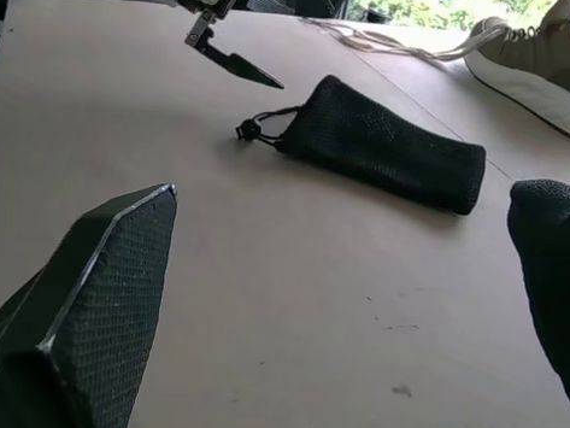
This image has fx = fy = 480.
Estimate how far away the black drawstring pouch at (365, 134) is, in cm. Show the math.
Physical span ~ 16.7 cm
Opposite edges: (290, 108), (482, 176)
Span in the image = sqrt((482 - 290)**2 + (176 - 108)**2) = 204 px
Distance = focal length * physical span / span in the image = 480 * 16.7 / 204 = 39.3 cm
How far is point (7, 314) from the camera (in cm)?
5.9
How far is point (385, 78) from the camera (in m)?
0.55
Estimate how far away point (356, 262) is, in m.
0.27
